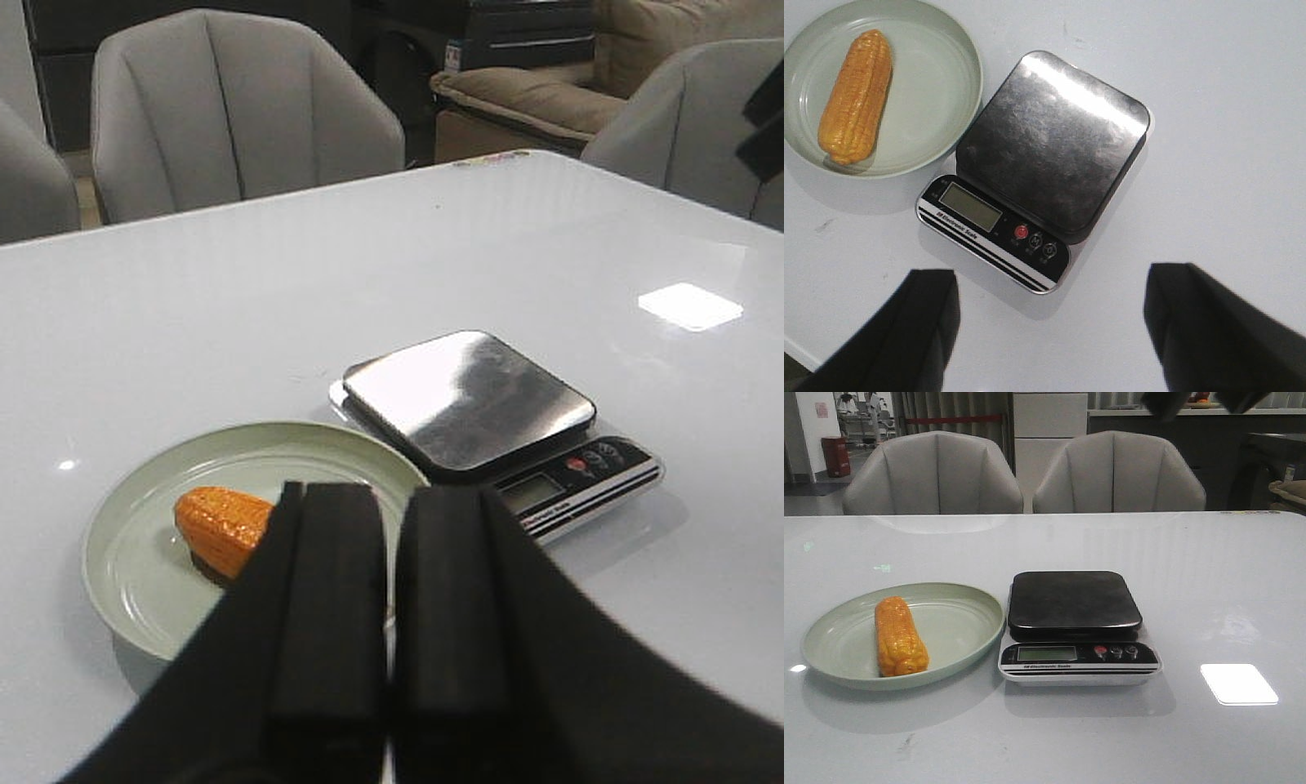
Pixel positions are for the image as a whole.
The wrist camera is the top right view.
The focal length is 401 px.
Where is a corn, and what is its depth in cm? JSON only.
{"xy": [855, 93], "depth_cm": 35.7}
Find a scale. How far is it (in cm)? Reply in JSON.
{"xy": [1053, 142], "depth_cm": 35.5}
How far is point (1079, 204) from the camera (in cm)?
33.8
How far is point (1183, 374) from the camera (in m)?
0.08
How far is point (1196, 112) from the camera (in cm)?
41.1
